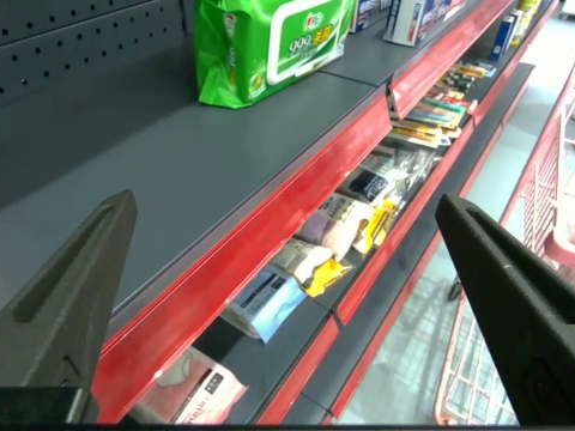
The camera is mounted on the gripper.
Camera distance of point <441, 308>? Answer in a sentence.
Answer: Looking through the camera, point <441, 308> is about 1313 mm away.
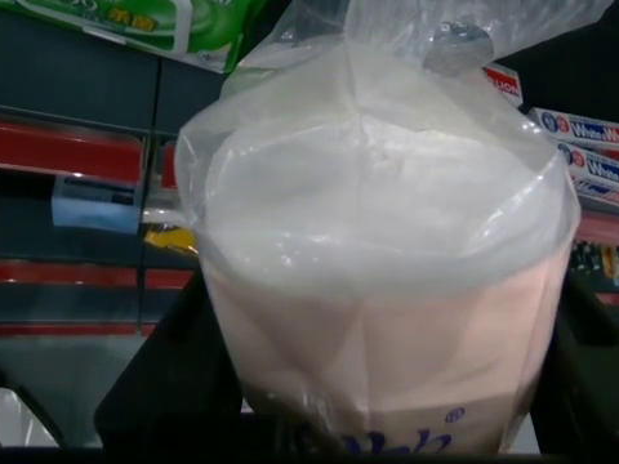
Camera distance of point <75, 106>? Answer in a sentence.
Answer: Looking through the camera, point <75, 106> is about 329 mm away.
